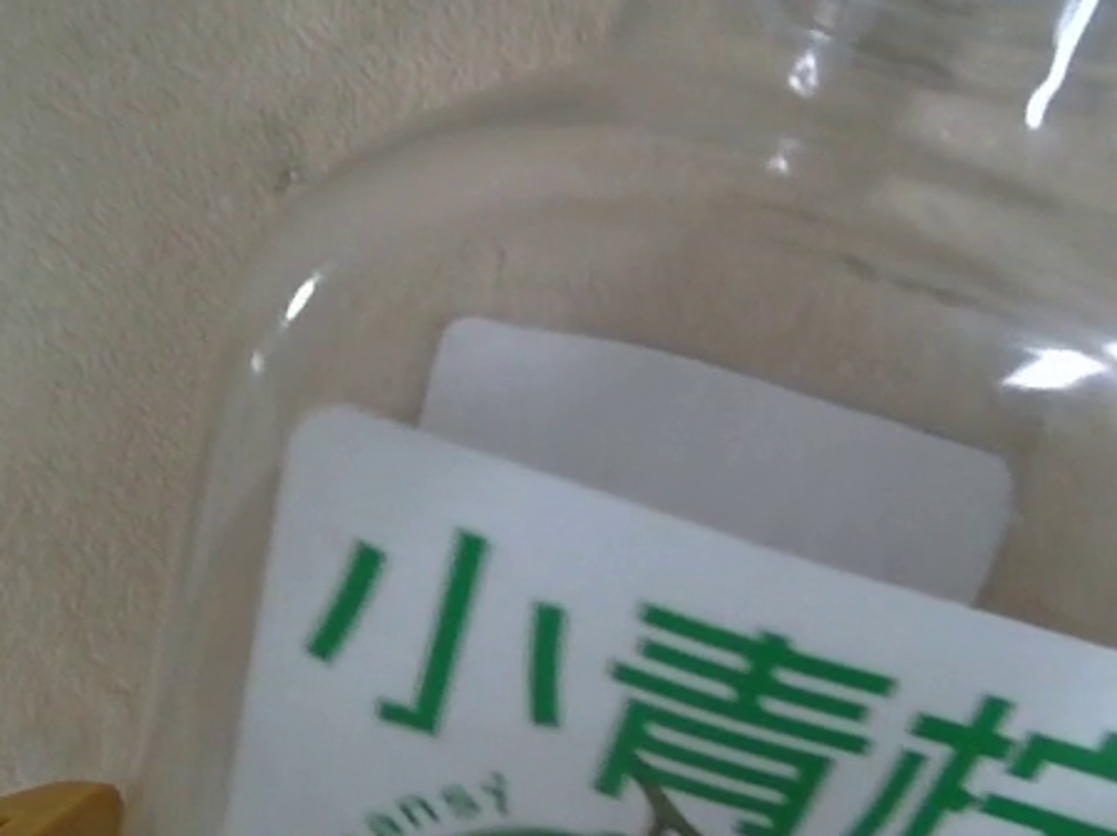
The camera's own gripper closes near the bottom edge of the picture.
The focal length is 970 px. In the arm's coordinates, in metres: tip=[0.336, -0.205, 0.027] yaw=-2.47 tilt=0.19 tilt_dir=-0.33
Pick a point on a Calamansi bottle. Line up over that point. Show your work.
Calamansi bottle: pixel (755, 616)
Spot straight below the gripper: (604, 813)
Offset right in the picture ~ 0.011 m
Offset up in the picture ~ 0.035 m
Picture right, in the arm's axes = (cos(yaw), sin(yaw)) = (cos(-2.47), sin(-2.47)) = (-0.783, -0.622)
Picture up, in the arm's axes = (-sin(yaw), cos(yaw)) = (0.622, -0.783)
Move = offset right * picture right + offset up * picture up = 0.011 * (-0.783, -0.622) + 0.035 * (0.622, -0.783) = (0.013, -0.034) m
Target = tip + move = (0.336, -0.205) + (0.013, -0.034) = (0.349, -0.239) m
Length of the move = sqrt(0.013**2 + (-0.034)**2) = 0.036 m
Lined up before moving (within 0.02 m)? 0.036 >= 0.02, so no
